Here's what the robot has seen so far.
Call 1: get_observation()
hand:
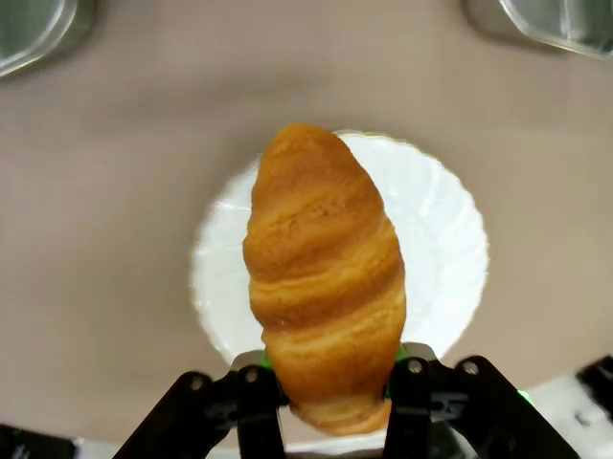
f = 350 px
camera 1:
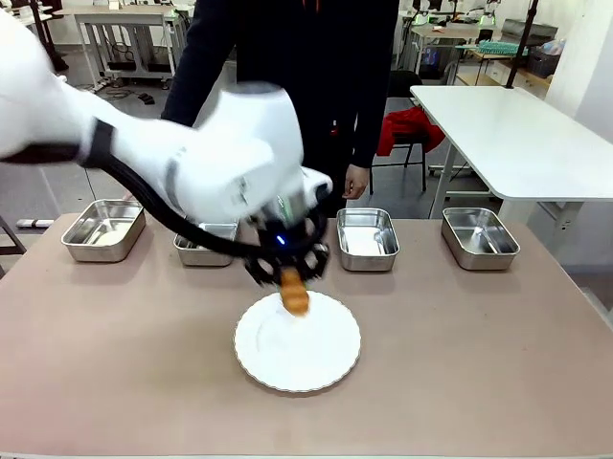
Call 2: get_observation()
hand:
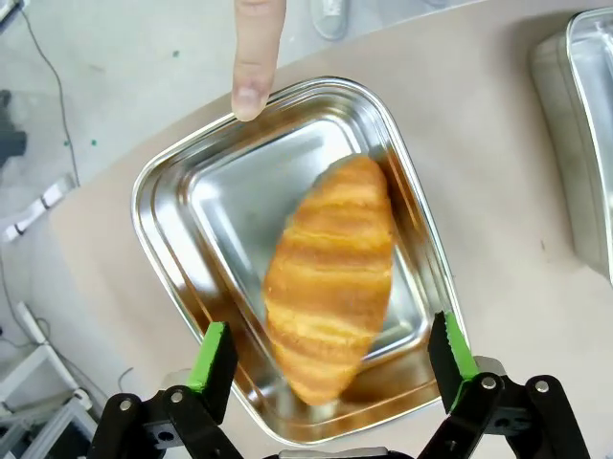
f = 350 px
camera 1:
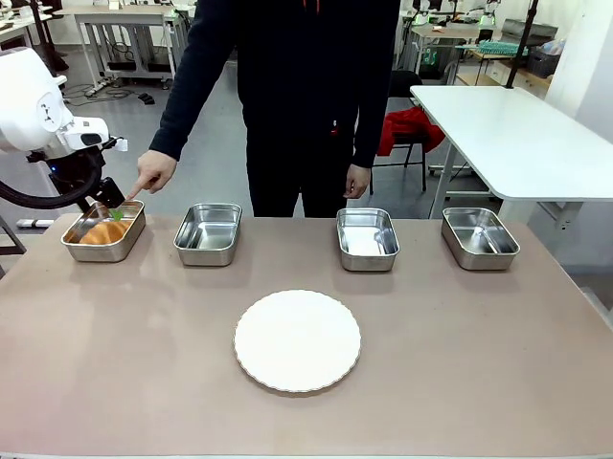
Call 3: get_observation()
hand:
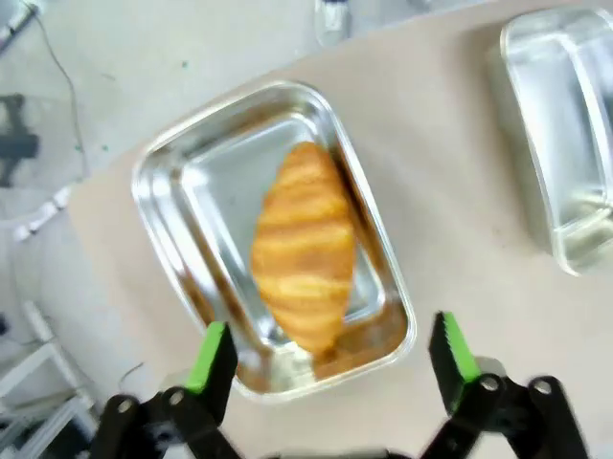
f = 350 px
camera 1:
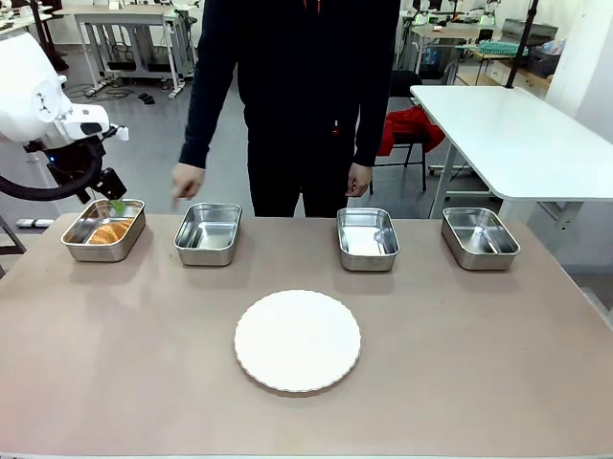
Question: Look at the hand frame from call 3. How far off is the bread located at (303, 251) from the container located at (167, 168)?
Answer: 10.5cm.

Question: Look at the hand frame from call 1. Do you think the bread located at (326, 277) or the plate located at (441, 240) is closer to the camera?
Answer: The bread.

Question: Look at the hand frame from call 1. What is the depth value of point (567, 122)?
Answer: 22.7cm.

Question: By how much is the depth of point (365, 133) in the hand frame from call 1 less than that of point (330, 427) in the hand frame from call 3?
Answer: 7.2cm.

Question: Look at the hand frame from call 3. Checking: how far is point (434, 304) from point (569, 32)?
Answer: 25.3cm.

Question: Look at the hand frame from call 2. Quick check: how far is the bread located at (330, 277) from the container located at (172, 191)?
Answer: 9.7cm.

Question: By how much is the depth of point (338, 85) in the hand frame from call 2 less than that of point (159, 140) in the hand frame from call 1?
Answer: 7.2cm.

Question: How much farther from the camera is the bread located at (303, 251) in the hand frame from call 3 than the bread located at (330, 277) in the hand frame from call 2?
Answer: 3.7cm.

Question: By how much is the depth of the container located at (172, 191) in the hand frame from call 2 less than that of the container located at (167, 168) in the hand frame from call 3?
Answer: 3.4cm.

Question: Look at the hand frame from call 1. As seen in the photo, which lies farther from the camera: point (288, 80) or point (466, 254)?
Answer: Point (466, 254).

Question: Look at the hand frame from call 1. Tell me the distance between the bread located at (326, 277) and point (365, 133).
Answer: 14.8cm.

